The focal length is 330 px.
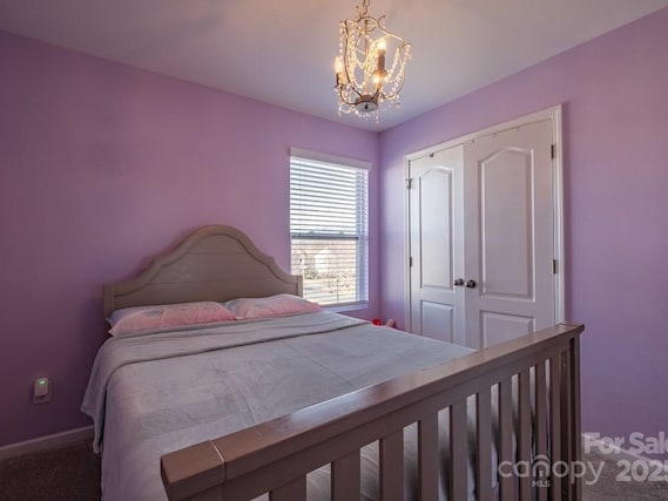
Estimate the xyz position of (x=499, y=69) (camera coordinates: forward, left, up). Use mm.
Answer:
(2451, -1209, 1321)

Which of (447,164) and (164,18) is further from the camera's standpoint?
(447,164)

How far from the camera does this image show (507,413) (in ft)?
3.28

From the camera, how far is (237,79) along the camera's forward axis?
254cm

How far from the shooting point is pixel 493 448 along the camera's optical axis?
3.36ft

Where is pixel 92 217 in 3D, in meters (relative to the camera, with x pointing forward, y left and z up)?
(2.21, 1.62, 0.22)

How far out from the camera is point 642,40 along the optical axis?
6.25ft

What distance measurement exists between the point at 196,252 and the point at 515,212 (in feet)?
7.89

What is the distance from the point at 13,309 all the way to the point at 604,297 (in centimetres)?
358

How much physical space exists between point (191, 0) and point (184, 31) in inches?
11.3

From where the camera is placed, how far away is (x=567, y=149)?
2233 mm

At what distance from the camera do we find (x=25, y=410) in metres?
2.02

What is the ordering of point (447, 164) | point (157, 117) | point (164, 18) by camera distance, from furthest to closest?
point (447, 164) > point (157, 117) > point (164, 18)

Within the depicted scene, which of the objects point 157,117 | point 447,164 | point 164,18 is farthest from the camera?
point 447,164

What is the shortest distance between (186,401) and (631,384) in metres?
2.35

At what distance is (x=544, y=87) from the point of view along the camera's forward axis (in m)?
2.34

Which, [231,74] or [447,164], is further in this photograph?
[447,164]

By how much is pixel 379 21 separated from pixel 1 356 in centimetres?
296

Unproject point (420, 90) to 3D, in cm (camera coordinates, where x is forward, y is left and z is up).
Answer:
(274, -71, 131)

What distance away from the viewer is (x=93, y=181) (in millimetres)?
2211

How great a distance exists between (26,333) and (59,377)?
338mm

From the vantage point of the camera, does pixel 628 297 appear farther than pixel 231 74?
No

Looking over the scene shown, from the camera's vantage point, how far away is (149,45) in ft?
6.98
